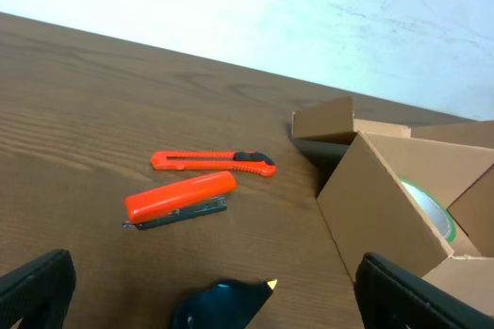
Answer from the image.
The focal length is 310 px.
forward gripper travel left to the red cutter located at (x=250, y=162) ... 252 mm
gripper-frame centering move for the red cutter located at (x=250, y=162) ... right: 43 mm; down: 89 mm
